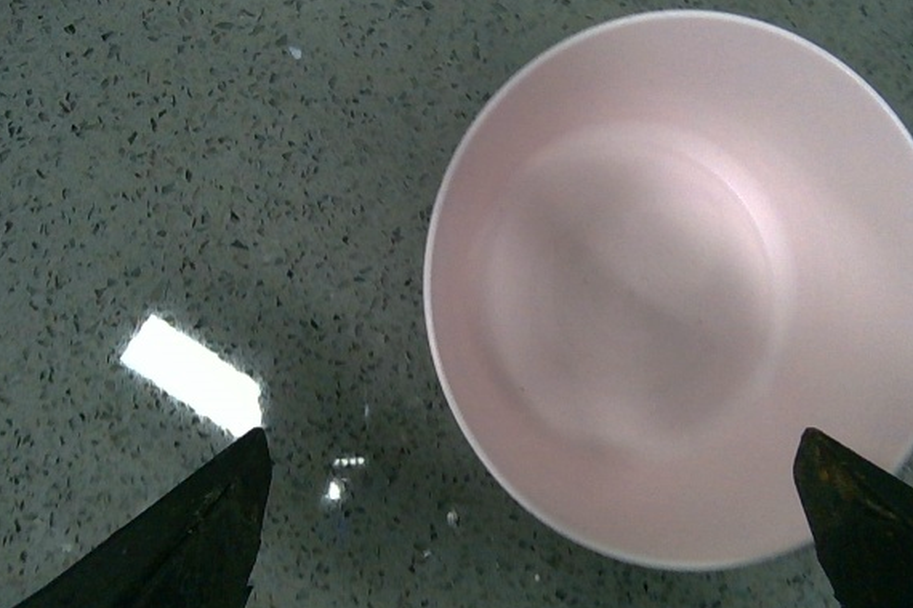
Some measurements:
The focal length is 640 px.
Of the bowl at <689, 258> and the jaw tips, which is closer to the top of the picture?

the bowl at <689, 258>

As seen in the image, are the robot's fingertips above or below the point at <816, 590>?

above

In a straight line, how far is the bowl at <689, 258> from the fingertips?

roughly 9.9 centimetres

